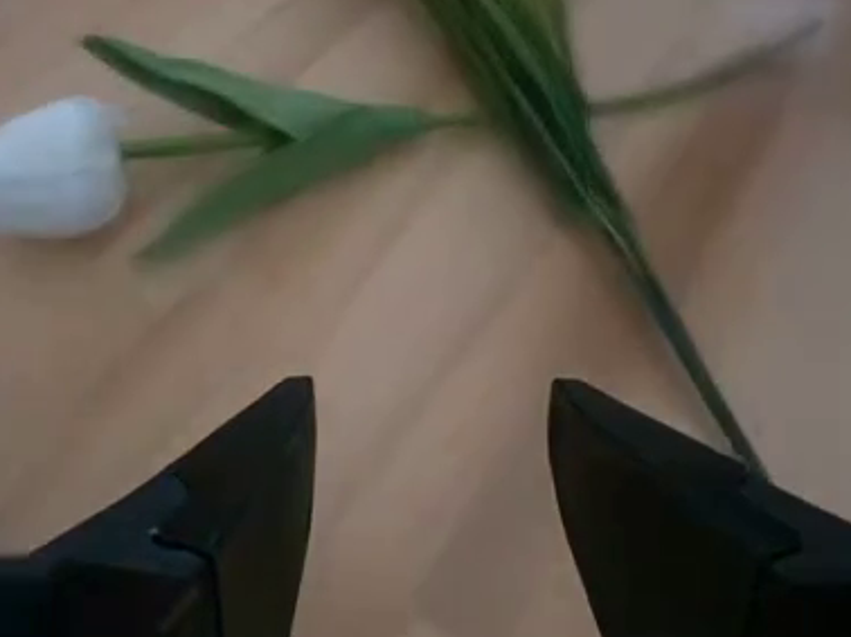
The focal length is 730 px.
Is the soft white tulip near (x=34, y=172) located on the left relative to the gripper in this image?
Yes.
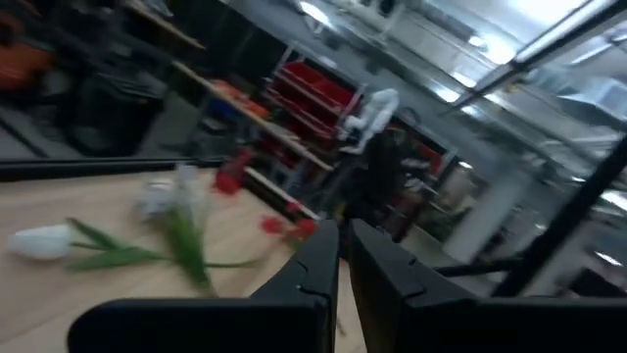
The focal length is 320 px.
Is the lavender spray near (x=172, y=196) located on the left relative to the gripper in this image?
Yes.
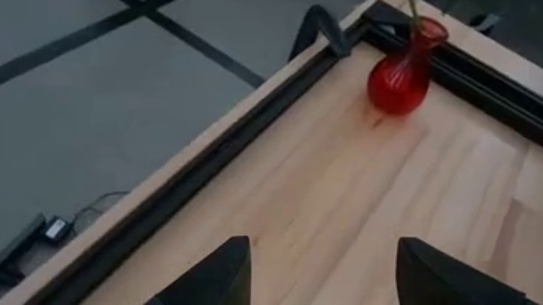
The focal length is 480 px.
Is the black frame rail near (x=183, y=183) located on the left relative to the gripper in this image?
Yes.
